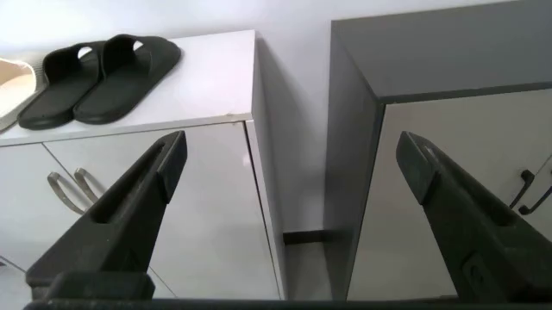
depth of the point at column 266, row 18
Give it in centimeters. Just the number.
60.1
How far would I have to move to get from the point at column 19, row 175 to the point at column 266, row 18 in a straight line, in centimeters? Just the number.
53.2
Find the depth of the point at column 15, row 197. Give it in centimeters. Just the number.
50.0
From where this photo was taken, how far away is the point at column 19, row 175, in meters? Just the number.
0.454
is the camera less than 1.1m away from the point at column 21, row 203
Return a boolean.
true
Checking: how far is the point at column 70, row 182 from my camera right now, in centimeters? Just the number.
47.0
